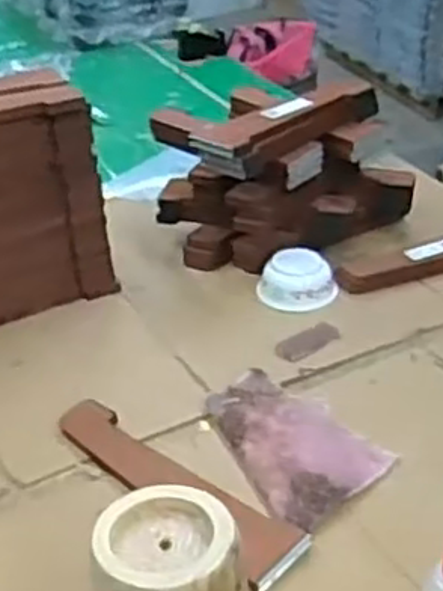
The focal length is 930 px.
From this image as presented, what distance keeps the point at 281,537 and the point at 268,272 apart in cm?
50.9

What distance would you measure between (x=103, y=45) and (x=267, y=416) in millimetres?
1579

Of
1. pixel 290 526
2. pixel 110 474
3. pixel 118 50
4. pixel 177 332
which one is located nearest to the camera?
pixel 290 526

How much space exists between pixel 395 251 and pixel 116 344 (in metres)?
0.445

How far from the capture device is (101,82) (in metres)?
2.222

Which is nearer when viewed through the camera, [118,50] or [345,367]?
[345,367]

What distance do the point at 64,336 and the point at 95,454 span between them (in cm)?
25.7

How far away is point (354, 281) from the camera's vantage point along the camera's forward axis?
4.365 ft

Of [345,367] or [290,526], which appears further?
[345,367]

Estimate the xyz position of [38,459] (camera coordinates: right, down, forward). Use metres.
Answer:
(-0.212, 0.190, 1.065)

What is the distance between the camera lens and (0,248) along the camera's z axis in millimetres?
1272

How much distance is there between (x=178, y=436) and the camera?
3.550ft

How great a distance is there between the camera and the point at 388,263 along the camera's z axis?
1356mm

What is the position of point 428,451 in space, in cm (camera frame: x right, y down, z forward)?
(23.4, 17.7, 103.5)

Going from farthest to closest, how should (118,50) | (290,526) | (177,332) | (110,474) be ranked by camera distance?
(118,50)
(177,332)
(110,474)
(290,526)

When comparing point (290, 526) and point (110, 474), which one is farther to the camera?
point (110, 474)

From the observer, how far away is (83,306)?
135.2 centimetres

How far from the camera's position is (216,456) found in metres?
1.044

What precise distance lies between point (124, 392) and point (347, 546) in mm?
371

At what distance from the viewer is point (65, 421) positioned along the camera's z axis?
110.9 centimetres

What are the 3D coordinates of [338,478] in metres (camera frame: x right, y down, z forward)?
(0.128, 0.200, 1.000)

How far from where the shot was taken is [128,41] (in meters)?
2.435

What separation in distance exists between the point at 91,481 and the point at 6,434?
0.458 ft
